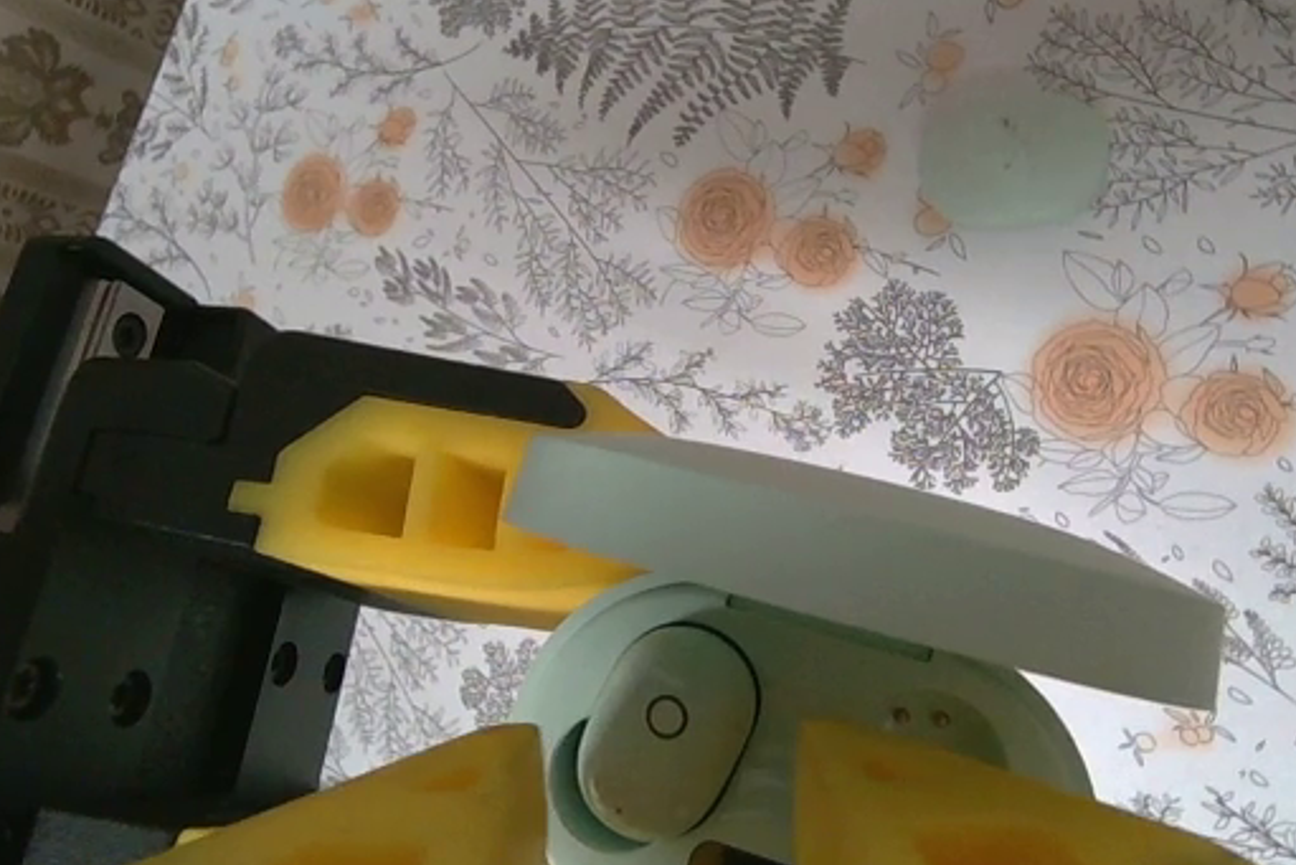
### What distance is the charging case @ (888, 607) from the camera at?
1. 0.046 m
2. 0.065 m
2. 0.065 m

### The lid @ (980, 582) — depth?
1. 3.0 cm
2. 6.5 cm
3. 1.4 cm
2. 6.5 cm

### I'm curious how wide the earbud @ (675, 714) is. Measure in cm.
1.5 cm

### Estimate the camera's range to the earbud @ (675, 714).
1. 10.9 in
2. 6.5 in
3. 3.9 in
3. 3.9 in

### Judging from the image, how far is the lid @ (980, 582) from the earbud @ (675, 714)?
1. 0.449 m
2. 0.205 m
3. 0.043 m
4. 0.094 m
3. 0.043 m

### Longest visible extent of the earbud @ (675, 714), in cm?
2.2 cm

